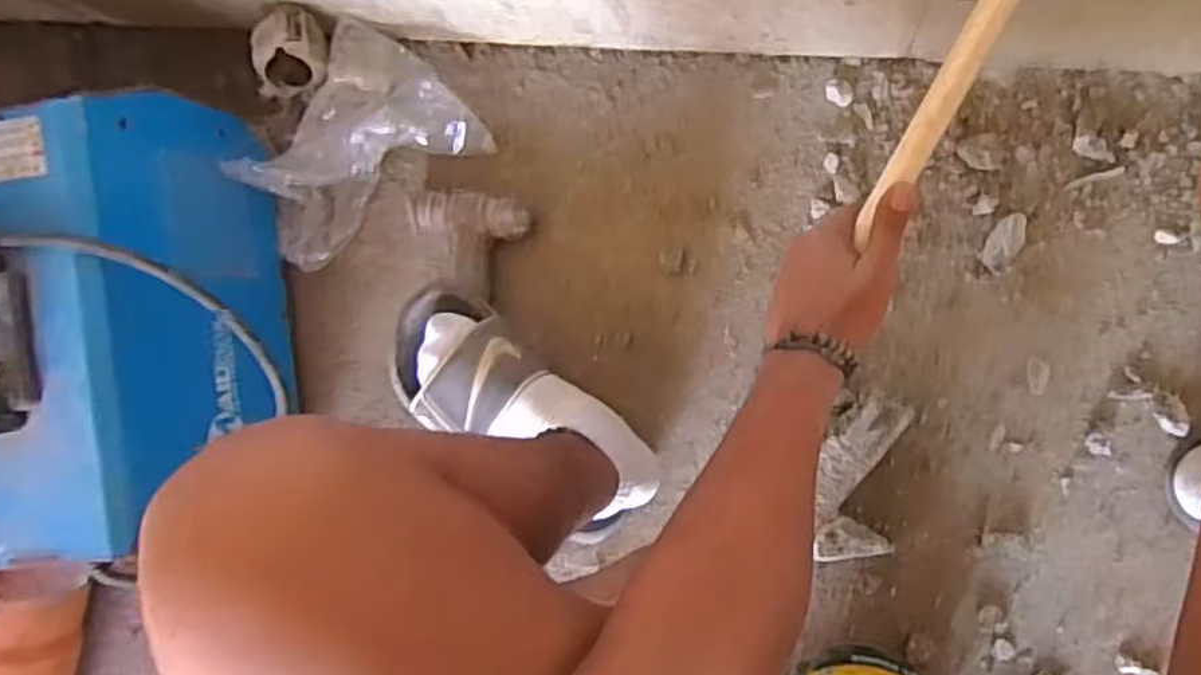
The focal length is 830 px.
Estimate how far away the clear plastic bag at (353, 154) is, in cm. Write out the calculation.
Edges: (280, 253), (478, 116)
Real size: about 21.2 cm
Size in the image = sqrt((478 - 280)^2 + (253 - 116)^2) = 241 px
Depth = focal length * real size / size in the image = 830 * 21.2 / 241 = 73.0 cm
